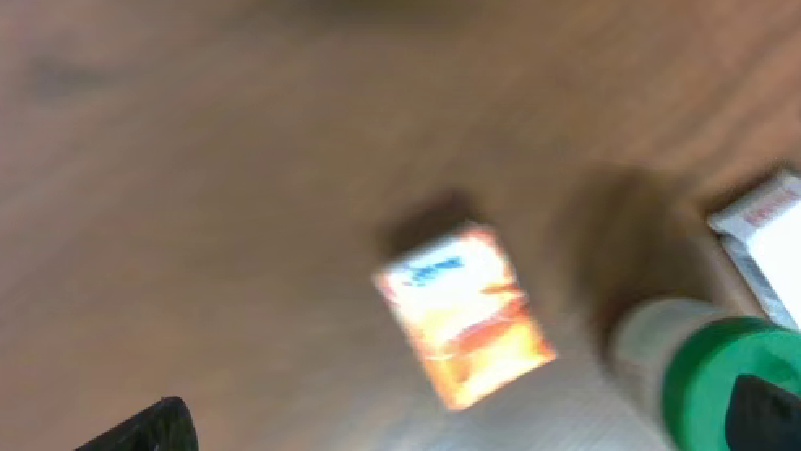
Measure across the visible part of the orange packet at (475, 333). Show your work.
Actual span ~ 7.5 cm
Endpoints: (428, 247), (503, 383)
Span in the image = sqrt((503 - 428)**2 + (383 - 247)**2) = 155 px
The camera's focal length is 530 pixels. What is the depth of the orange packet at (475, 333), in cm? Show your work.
Distance = focal length * actual span / span in the image = 530 * 7.5 / 155 = 25.6 cm
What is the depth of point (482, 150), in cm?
27.2
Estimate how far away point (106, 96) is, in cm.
26.8
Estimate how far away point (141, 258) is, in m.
0.270
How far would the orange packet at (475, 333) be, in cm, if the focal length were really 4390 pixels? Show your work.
Distance = focal length * actual span / span in the image = 4390 * 7.5 / 155 = 212.4 cm
